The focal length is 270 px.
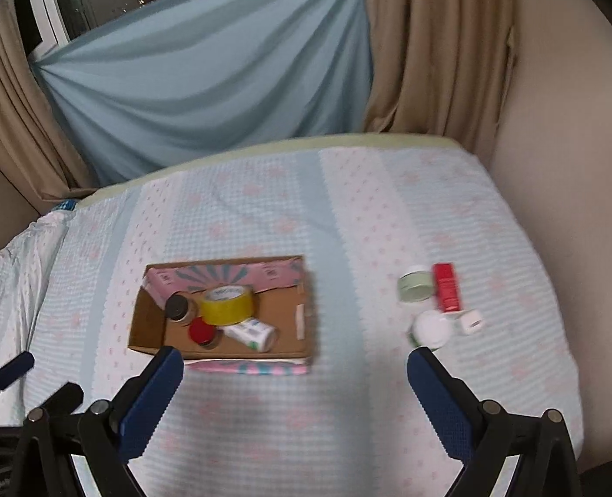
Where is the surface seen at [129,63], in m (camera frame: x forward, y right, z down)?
(0.626, -0.600, -0.668)

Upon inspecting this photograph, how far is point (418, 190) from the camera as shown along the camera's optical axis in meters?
0.649

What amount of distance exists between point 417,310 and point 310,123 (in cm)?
81.5

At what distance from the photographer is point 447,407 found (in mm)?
69

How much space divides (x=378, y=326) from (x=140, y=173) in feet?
3.591

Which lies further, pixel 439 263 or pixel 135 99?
pixel 135 99

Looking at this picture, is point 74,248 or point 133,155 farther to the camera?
point 133,155

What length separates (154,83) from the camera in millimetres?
719

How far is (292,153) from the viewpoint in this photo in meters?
0.755

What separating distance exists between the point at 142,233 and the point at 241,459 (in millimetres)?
584

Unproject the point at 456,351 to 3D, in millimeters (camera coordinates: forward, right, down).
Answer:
(409, 275, 181)

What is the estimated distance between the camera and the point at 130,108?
759 mm

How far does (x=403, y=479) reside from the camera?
0.292m

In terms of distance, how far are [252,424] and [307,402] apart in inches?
4.02

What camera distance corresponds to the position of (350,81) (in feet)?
2.757

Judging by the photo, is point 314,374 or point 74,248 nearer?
point 314,374

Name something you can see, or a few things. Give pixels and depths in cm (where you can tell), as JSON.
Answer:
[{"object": "black-lidded jar", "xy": [177, 308], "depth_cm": 45.8}, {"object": "wall", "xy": [575, 194]}, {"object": "red-lidded jar", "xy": [202, 332], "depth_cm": 43.6}, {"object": "small white cap", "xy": [472, 321], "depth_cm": 43.2}, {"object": "red box", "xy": [447, 288], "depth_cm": 44.5}, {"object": "white-lidded green jar", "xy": [432, 330], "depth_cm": 40.1}]

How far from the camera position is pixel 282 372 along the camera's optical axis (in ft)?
1.409
